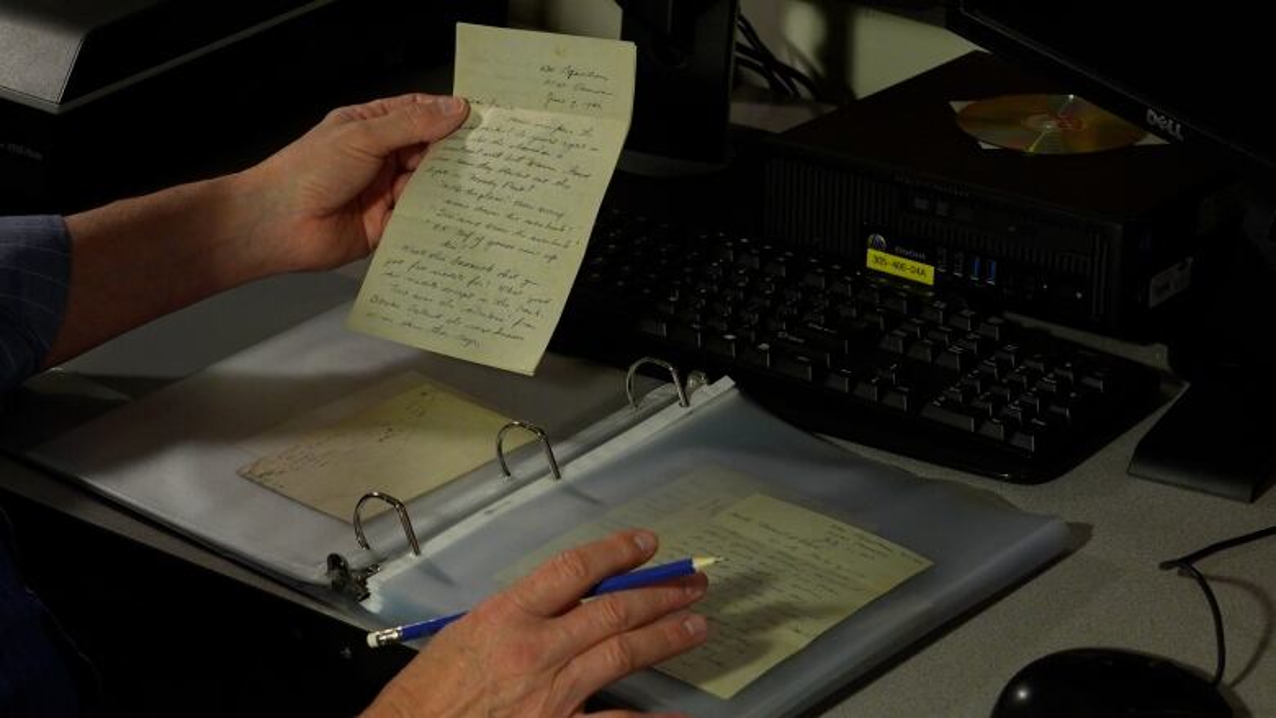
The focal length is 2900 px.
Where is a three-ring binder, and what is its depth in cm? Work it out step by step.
Position in the image: (360, 576)
Edge pixels: (327, 573), (697, 370)
Apparent size = √((697 - 327)² + (573 - 370)²) = 422 px
Real size ≈ 24.1 cm
Distance from the camera = focal length · real size / apparent size = 2900 · 24.1 / 422 = 165.6 cm
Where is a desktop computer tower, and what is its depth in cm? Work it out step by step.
Position in the image: (997, 203)
Edge pixels: (771, 154), (1206, 249)
Apparent size = √((1206 - 771)² + (249 - 154)²) = 445 px
Real size ≈ 29.2 cm
Distance from the camera = focal length · real size / apparent size = 2900 · 29.2 / 445 = 190.3 cm
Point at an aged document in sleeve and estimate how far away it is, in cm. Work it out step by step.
Position in the image: (754, 569)
Edge pixels: (509, 566), (928, 566)
Apparent size = 928 - 509 = 419 px
Real size ≈ 23.7 cm
Distance from the camera = focal length · real size / apparent size = 2900 · 23.7 / 419 = 164.0 cm
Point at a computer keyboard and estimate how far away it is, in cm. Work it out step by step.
Position in the image: (849, 350)
Edge pixels: (579, 272), (1129, 424)
Apparent size = √((1129 - 579)² + (424 - 272)²) = 571 px
Real size ≈ 35.8 cm
Distance from the camera = focal length · real size / apparent size = 2900 · 35.8 / 571 = 181.8 cm
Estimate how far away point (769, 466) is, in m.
1.75
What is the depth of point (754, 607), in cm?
160.1
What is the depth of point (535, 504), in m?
1.72
